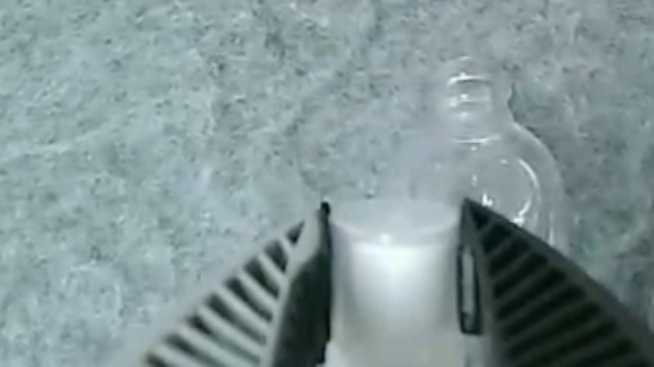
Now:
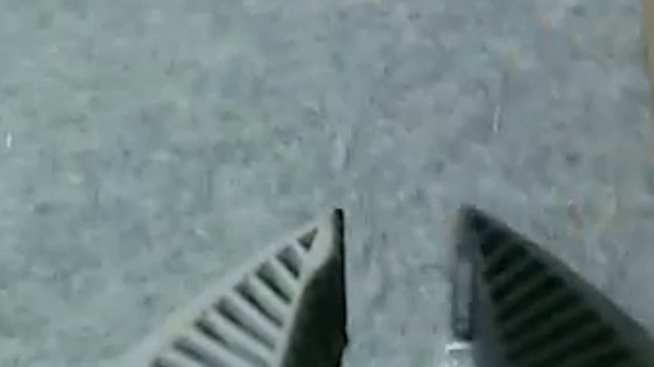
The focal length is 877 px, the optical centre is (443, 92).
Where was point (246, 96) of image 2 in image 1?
out of view
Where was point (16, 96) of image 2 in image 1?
out of view
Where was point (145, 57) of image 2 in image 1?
out of view
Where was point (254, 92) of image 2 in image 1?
out of view
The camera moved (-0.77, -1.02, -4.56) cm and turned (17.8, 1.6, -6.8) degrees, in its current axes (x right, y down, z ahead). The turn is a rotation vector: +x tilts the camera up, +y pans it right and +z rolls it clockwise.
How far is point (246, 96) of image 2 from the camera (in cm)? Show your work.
Match in image 1: out of view, so can't triangulate
Depth by eye ≈ 36.2 cm
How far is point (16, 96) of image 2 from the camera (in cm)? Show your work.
Match in image 1: out of view, so can't triangulate
Depth by eye ≈ 37.6 cm
